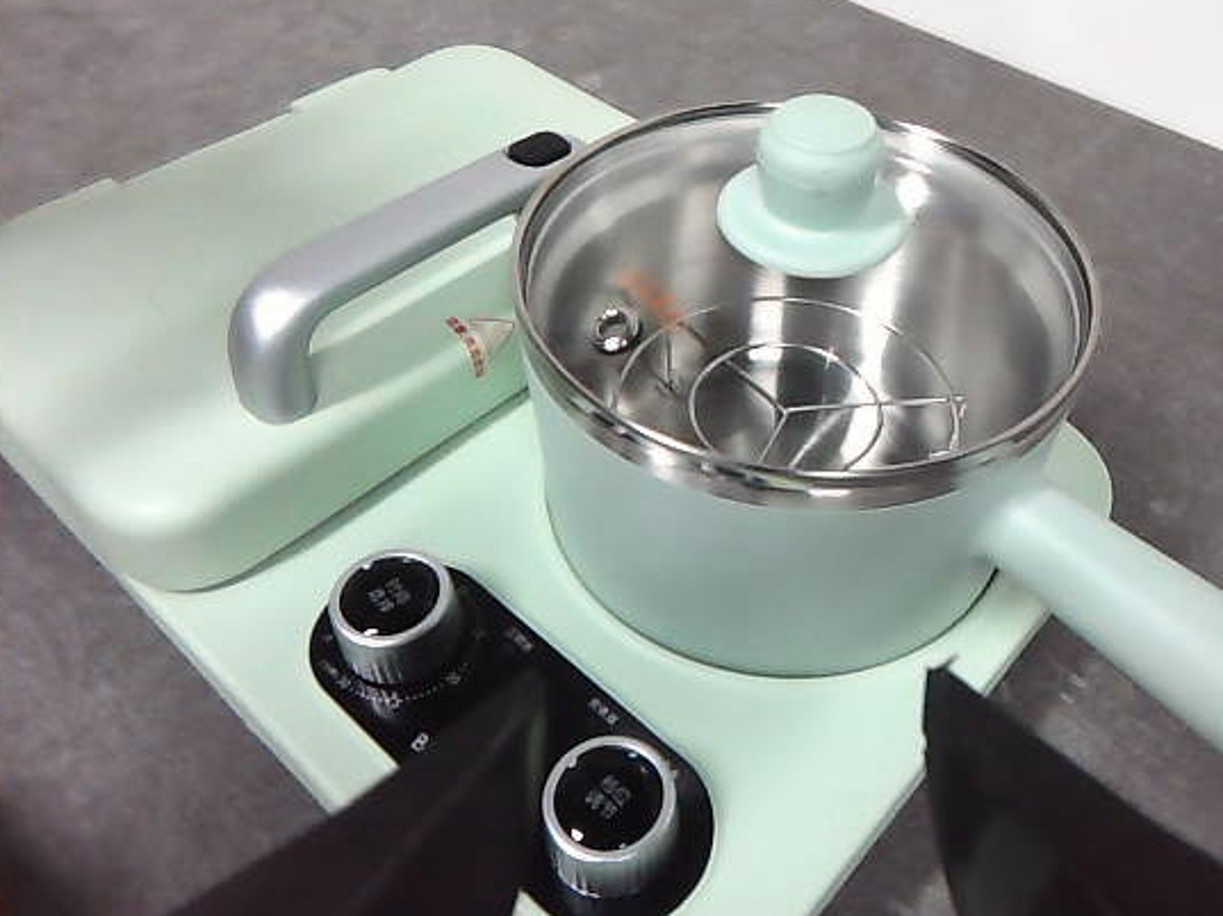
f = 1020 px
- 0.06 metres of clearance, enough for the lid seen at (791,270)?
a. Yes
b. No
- b
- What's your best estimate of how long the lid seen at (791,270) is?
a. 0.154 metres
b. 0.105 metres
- a
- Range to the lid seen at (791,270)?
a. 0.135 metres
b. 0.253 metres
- b
